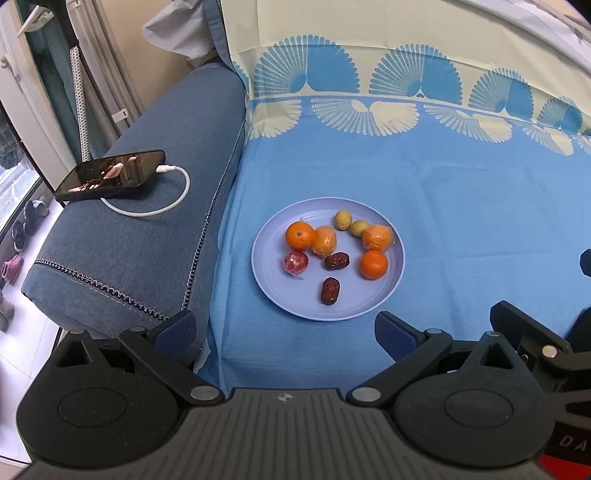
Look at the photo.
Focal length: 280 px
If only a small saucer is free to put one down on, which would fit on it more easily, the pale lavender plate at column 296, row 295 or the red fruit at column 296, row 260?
the red fruit
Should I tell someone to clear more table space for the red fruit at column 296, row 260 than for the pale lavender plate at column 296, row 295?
no
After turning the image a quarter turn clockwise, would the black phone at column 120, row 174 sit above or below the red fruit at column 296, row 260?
above
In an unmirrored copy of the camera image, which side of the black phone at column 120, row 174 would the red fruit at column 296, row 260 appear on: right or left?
right
